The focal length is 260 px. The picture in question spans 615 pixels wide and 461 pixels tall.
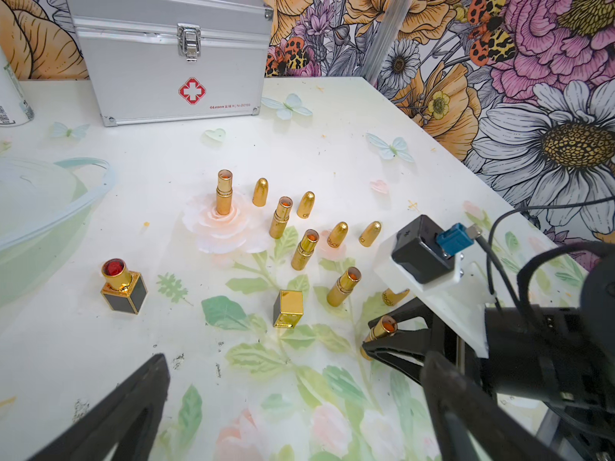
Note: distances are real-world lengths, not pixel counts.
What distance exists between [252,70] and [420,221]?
1.281 ft

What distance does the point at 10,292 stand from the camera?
0.226 meters

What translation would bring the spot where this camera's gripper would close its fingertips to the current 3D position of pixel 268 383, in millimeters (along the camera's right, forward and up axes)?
(-34, 150, -87)

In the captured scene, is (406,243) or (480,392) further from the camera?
(406,243)

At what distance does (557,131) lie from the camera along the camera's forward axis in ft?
1.756

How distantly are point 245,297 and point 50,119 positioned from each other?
0.369m

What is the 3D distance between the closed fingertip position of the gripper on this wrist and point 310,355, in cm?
19.1

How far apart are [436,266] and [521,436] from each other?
0.393 ft

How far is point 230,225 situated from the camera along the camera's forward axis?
1.103ft

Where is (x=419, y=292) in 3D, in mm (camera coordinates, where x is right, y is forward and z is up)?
(80, 190, -41)

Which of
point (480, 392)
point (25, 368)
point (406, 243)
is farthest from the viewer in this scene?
point (25, 368)

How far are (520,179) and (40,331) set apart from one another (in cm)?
84.1

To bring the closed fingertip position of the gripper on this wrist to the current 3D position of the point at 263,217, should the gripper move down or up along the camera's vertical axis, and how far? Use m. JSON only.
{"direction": "up", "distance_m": 0.065}

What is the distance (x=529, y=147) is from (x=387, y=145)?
0.308 metres

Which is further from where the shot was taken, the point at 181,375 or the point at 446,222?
the point at 446,222

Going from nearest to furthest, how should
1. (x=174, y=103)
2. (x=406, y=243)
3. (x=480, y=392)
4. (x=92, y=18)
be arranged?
(x=480, y=392), (x=406, y=243), (x=92, y=18), (x=174, y=103)

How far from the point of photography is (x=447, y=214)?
492mm

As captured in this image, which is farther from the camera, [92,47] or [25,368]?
[92,47]

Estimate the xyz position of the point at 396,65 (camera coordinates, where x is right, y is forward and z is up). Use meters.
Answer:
(0.261, 0.764, 0.458)

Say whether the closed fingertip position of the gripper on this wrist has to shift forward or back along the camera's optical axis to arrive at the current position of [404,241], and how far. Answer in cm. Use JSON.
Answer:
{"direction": "forward", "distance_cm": 8.8}

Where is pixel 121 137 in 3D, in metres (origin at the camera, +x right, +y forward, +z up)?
(-0.273, 0.367, 0.128)

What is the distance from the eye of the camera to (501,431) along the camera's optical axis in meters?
0.066

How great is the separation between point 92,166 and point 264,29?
0.309m

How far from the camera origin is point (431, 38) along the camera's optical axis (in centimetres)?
66.8

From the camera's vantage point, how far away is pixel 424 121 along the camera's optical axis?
29.29 inches

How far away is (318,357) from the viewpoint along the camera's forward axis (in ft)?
0.899

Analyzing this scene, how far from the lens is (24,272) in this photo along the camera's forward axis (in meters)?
0.238
